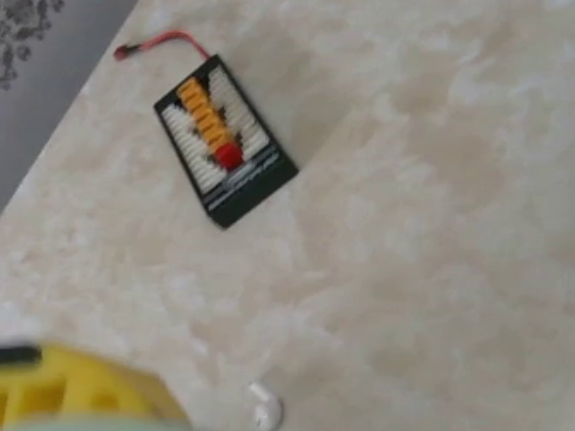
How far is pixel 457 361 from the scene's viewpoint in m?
0.337

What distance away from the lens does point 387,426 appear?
336 millimetres

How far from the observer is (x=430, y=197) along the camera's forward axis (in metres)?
0.396

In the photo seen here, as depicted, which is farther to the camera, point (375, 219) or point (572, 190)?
point (375, 219)

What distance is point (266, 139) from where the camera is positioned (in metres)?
0.463

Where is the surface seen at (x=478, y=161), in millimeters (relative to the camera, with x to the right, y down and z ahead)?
(109, -30, 393)

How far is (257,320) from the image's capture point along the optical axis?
0.410 meters

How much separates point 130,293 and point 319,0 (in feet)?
0.875

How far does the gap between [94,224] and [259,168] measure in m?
0.164

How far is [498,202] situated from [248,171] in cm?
16.4

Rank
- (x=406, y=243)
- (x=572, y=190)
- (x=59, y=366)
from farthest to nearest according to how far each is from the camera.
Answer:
(x=406, y=243) → (x=572, y=190) → (x=59, y=366)

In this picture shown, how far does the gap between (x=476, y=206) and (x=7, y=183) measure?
1.572ft

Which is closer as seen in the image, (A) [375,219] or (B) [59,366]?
(B) [59,366]

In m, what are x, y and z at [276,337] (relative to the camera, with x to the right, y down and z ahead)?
(-0.007, 0.073, 0.397)

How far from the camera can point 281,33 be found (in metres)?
0.543

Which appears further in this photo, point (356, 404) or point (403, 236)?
point (403, 236)

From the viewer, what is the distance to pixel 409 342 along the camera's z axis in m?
0.355

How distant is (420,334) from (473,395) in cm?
4.5

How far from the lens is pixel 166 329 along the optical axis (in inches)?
17.43

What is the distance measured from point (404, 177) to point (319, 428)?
0.159 m

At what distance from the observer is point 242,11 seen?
1.917 ft

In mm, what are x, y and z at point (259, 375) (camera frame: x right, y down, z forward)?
(-17, 94, 389)

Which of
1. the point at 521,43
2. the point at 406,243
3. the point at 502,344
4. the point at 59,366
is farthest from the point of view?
the point at 521,43
